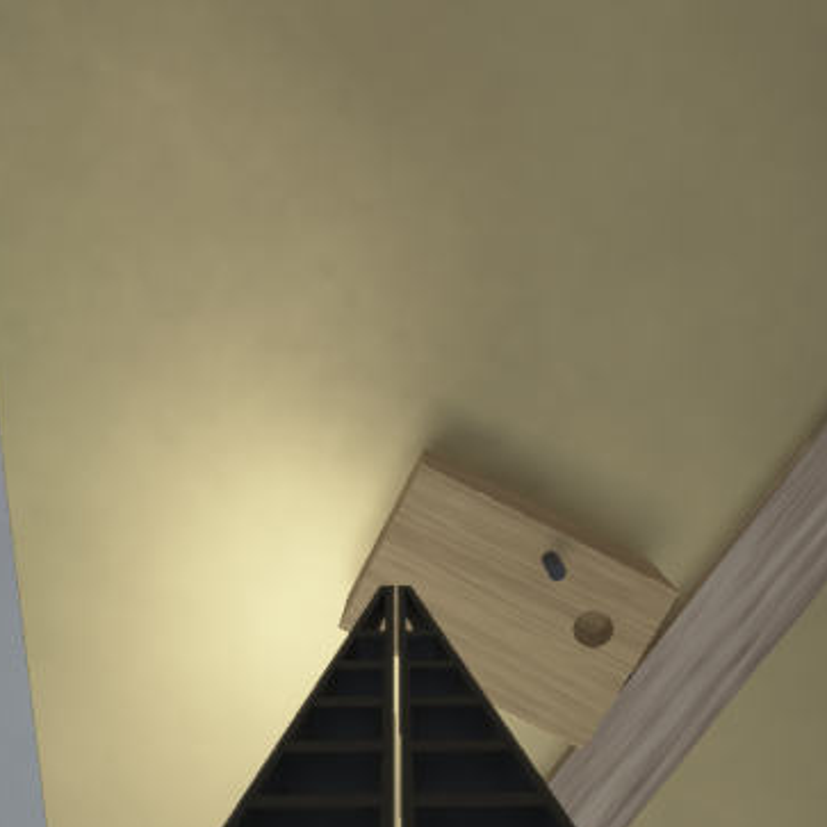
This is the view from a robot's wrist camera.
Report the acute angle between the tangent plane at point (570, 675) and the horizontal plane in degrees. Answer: approximately 0 degrees
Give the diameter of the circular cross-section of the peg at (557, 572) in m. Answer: approximately 0.005 m
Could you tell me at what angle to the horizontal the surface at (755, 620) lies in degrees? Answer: approximately 0 degrees
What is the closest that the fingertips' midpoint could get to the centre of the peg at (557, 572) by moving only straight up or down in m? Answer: approximately 0.043 m
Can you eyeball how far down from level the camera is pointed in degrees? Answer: approximately 83 degrees
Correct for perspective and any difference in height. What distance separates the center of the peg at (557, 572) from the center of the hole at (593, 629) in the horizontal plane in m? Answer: approximately 0.024 m
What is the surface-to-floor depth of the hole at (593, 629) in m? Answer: approximately 0.007 m
